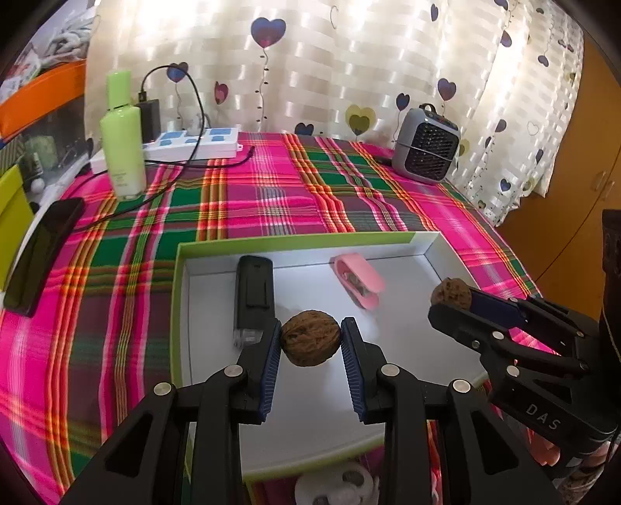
**Between the spot at <131, 307> and the spot at <173, 143>, what's the distance?
A: 25.7 centimeters
B: 13.3 centimeters**
A

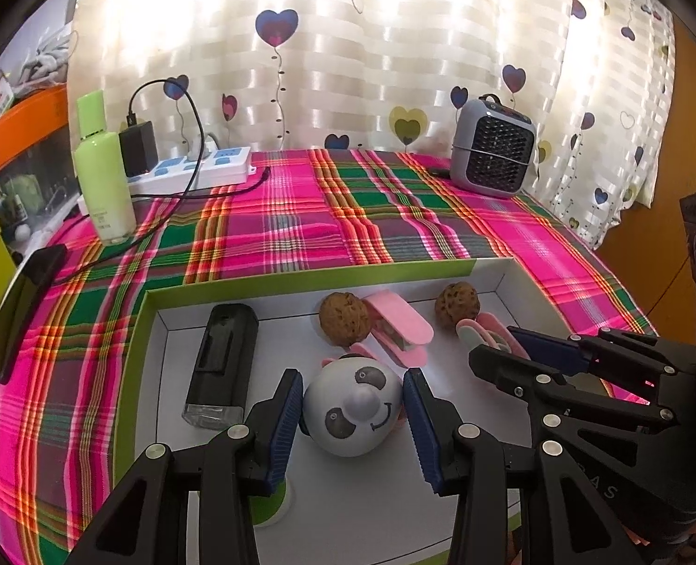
**Between the spot at <428, 234> and the spot at <138, 213>, what's the distance?
A: 20.4 centimeters
B: 47.8 centimeters
C: 31.2 centimeters**
C

